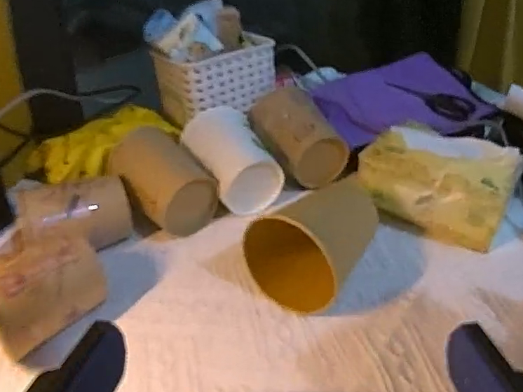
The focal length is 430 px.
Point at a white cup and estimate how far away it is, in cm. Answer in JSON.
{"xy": [221, 137], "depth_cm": 35.0}
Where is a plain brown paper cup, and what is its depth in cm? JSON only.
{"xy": [287, 118], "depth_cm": 37.9}
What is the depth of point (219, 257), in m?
0.318
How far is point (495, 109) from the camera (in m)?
0.429
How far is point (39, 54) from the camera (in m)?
0.357
